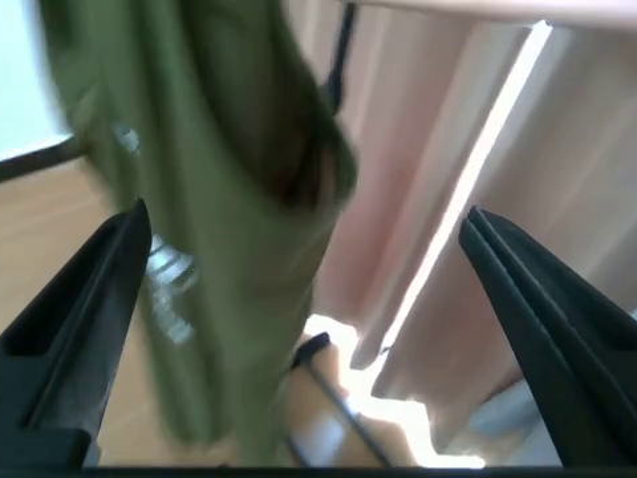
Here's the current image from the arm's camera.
Depth of the spot at pixel (133,433) from the viewer in m? Reply in plain English. -> About 0.995 m from the camera.
So is the spot at pixel (531,426) further from the camera than 0.42 m, would you say? (Y/N) -> Y
Distance of the spot at pixel (564,93) from the lens in m? Reply in plain English. -> It's roughly 0.469 m from the lens.
Which one is farther, camera-wise: the spot at pixel (68,210) or the spot at pixel (300,420)? Reply in plain English. -> The spot at pixel (68,210) is further.
At what distance from the camera does the spot at pixel (434,82) appear in m? Reply in plain English. -> The camera is 0.574 m from the spot at pixel (434,82).
how far between the spot at pixel (300,420) and the spot at pixel (434,82)
(Unit: m) Reply in plain English. -> 0.819 m
